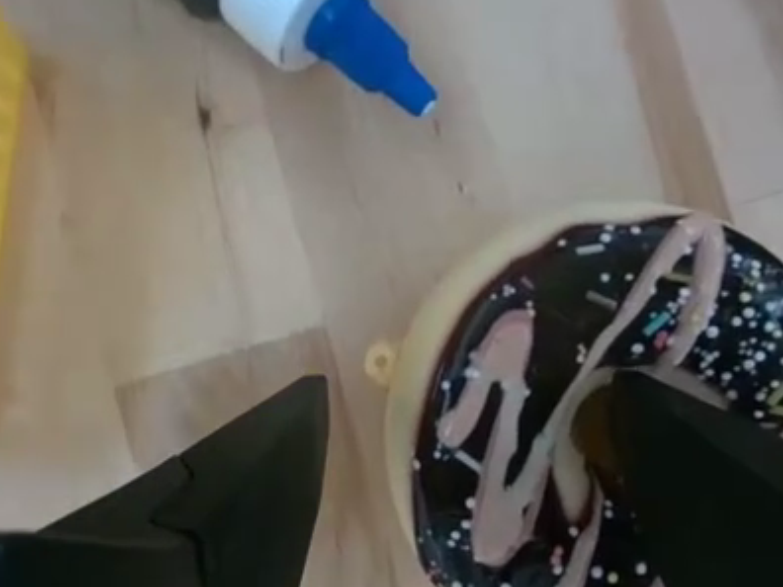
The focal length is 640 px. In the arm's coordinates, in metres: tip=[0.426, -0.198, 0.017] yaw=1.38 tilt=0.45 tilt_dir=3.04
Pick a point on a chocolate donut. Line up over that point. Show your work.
Chocolate donut: pixel (570, 293)
Where the gripper would land: (478, 400)
Error right in the image ≈ 0.014 m
Error up in the image ≈ 0.018 m
Image right, in the arm's axes = (cos(yaw), sin(yaw)) = (cos(1.38), sin(1.38)) = (0.190, 0.982)
Image up, in the arm's axes = (-sin(yaw), cos(yaw)) = (-0.982, 0.190)
Move = error right × image right + error up × image up = 0.014 × (0.190, 0.982) + 0.018 × (-0.982, 0.190) = (-0.015, 0.017) m
Goal = tip + move = (0.426, -0.198) + (-0.015, 0.017) = (0.411, -0.181) m
Distance to move = √((-0.015)² + 0.017²) = 0.023 m
Already lined up (within 0.02 m)? 0.023 ≥ 0.02, so no
